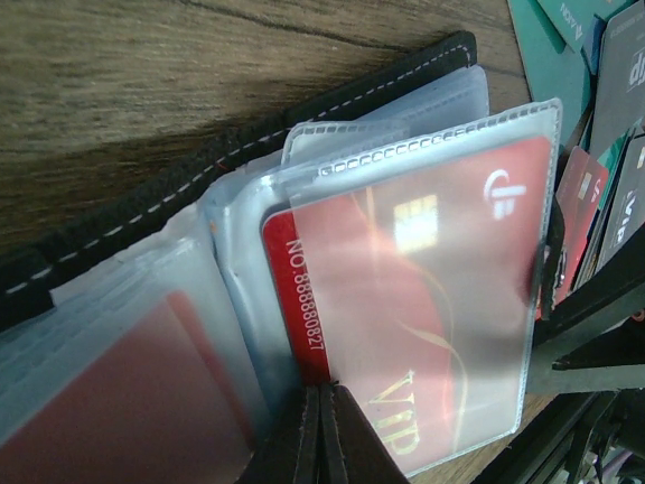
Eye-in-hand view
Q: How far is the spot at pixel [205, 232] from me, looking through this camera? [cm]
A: 6.4 centimetres.
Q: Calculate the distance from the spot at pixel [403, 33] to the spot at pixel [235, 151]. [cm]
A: 4.8 centimetres.
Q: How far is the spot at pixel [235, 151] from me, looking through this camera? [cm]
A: 6.6 centimetres.
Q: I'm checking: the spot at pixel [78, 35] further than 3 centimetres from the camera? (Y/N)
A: Y.
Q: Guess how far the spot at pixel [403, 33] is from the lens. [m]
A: 0.090 metres.
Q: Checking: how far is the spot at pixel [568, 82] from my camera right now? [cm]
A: 14.9 centimetres.
